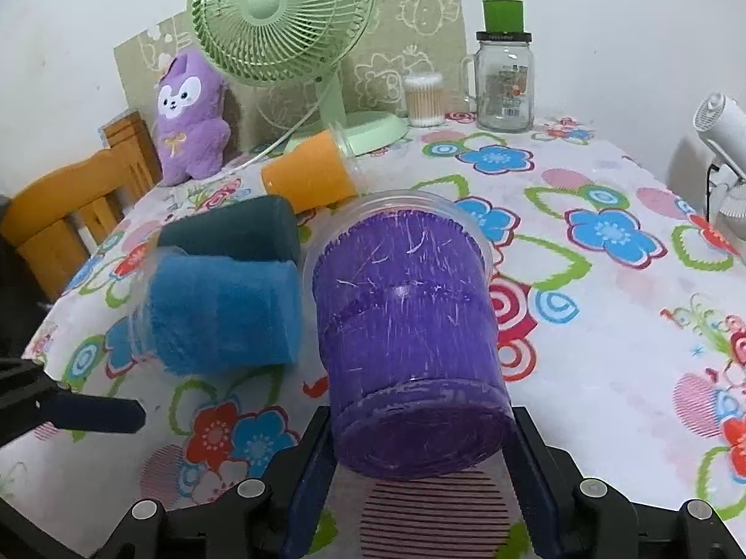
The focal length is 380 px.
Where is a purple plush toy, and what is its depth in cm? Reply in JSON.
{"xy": [190, 117], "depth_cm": 41.3}
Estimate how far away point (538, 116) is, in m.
0.510
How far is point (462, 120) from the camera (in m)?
0.505
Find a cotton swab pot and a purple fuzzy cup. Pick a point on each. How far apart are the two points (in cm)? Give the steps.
Cotton swab pot: at (424, 98), depth ≈ 46.3 cm
Purple fuzzy cup: at (412, 342), depth ≈ 9.6 cm
Gap in the image plane ≈ 31.9 cm
Depth gap = 46.3 − 9.6 = 36.7 cm
Distance = √(gap in the image plane² + depth gap²) = √(31.9² + 36.7²) = 48.6 cm
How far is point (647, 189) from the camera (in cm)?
31.4
